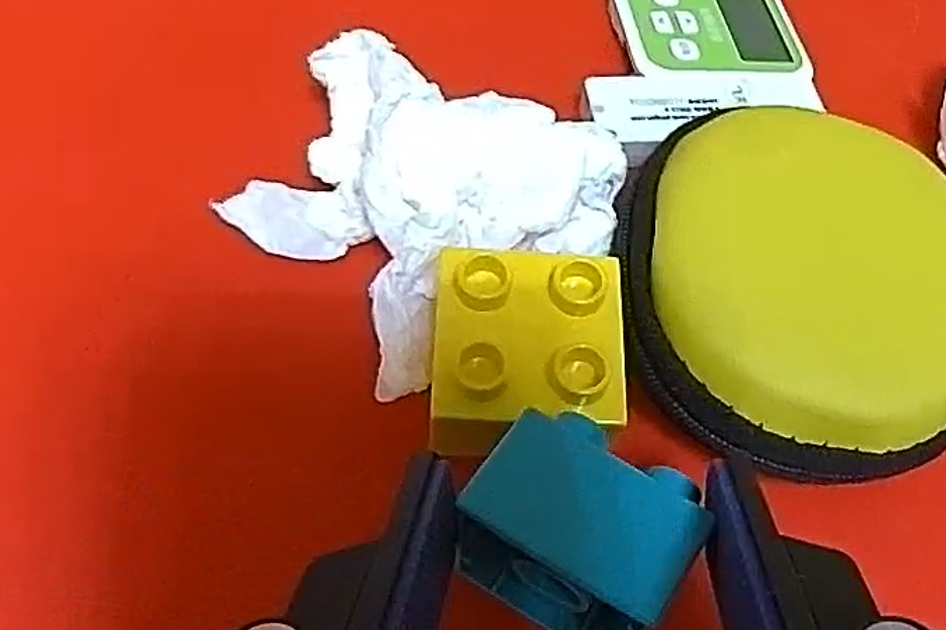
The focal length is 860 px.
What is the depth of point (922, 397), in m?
0.138
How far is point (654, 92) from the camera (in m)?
0.191
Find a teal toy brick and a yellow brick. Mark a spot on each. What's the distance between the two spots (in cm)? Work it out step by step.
Teal toy brick: pixel (583, 538), depth ≈ 10.9 cm
Yellow brick: pixel (528, 330), depth ≈ 14.1 cm
Offset across the image ≈ 2.7 cm
Depth offset = 14.1 − 10.9 = 3.2 cm
Distance = √(offset across the image² + depth offset²) = √(2.7² + 3.2²) = 4.2 cm
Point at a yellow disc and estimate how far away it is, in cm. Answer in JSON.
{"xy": [823, 292], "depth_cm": 14.5}
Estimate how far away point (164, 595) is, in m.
0.124
